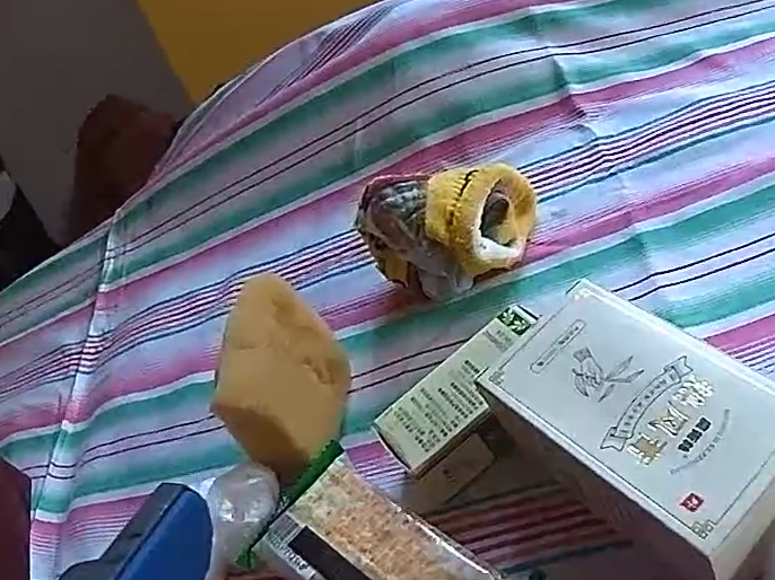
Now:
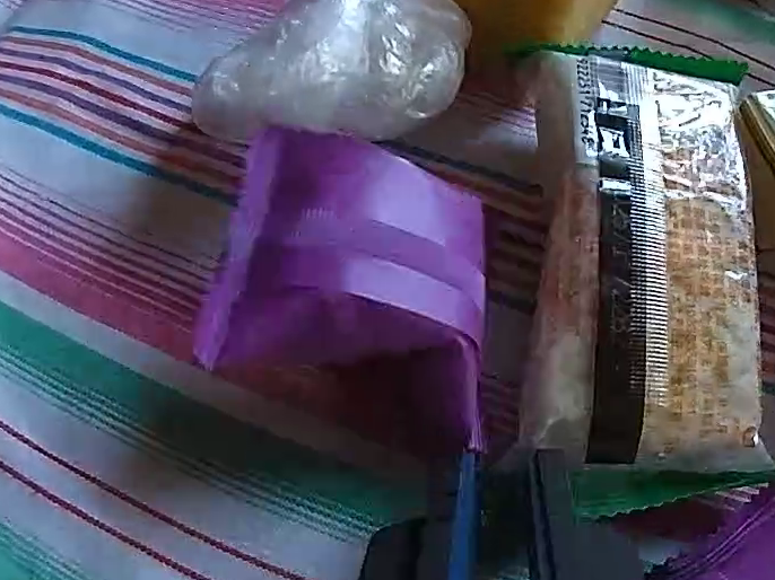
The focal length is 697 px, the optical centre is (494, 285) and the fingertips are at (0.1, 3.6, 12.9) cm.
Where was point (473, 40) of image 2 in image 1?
[279, 478]
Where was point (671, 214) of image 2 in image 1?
[367, 550]
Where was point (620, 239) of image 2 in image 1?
out of view
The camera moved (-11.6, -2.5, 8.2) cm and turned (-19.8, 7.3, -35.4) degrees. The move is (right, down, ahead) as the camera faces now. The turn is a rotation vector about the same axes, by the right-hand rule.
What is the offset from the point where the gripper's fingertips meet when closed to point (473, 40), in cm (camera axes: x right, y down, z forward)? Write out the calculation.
Match in image 1: (279, 478)
Lens distortion: too large to triangulate
Estimated depth ~ 16.7 cm
Right of the camera ~ -0.5 cm
Down from the camera ~ -6.2 cm
From the fingertips = (right, down, depth) - fingertips = (-0.5, -6.2, 16.7) - (0.1, 3.6, 12.9) = (-0.6, -9.8, 3.8) cm
Between the fingers? no
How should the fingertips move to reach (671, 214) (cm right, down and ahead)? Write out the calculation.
Match in image 1: (367, 550)
Lens distortion: large, but it mostly cancels out here
Corrected for the turn = (367, 550) rotated by (19.8, -7.3, 35.4) degrees = (226, 170)
Shift in x = 226 - 671 = -445 px
Pixels from centre = 226 - 494 = -268 px
Depth = (focal length * move right - pixels from centre * move ahead) / shift = (697 * (-11.6) - (-268) * 8.2) / (-445) = (-8085.2 - (-2197.6)) / (-445) = -5887.6 / (-445) = 13.2 cm
Right of the camera ~ 3.5 cm
Down from the camera ~ -1.4 cm
From the fingertips = (right, down, depth) - fingertips = (3.5, -1.4, 13.2) - (0.1, 3.6, 12.9) = (3.4, -5.0, 0.3) cm
Between the fingers? no
